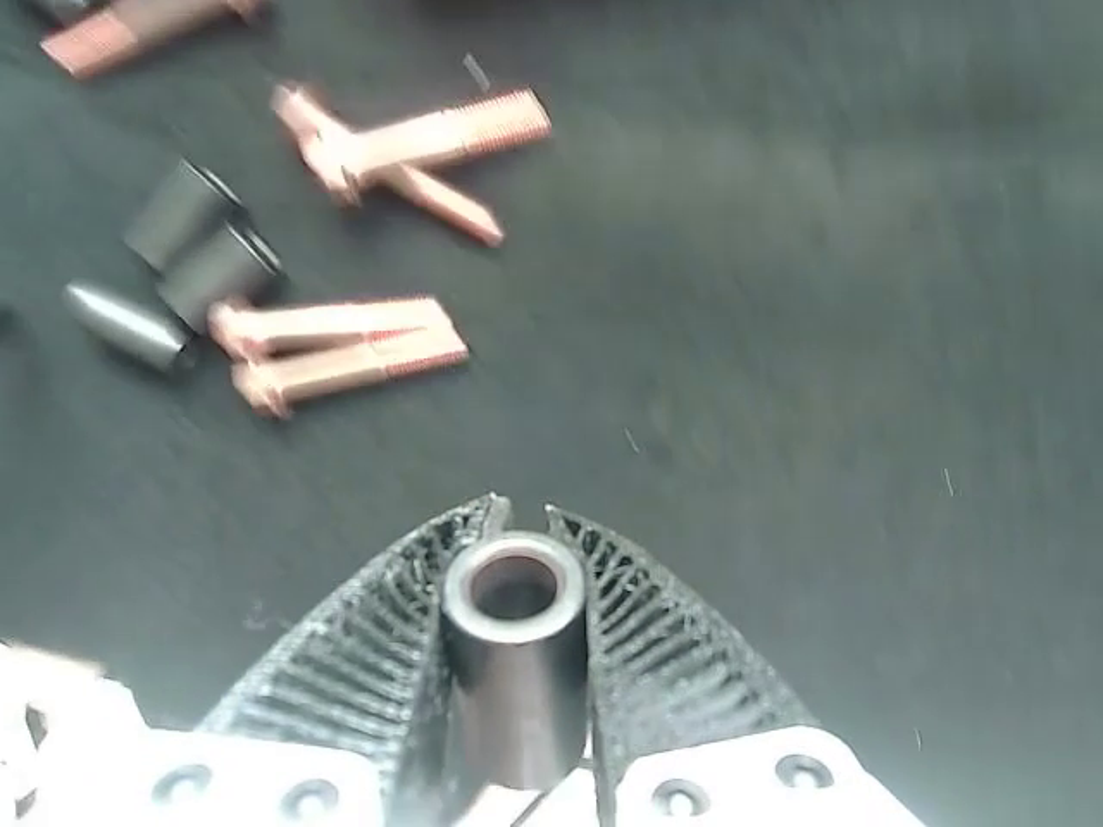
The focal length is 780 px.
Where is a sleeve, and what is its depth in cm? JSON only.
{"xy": [516, 664], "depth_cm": 10.0}
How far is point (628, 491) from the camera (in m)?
0.272
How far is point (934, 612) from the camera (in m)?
0.266
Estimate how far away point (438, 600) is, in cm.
10.6
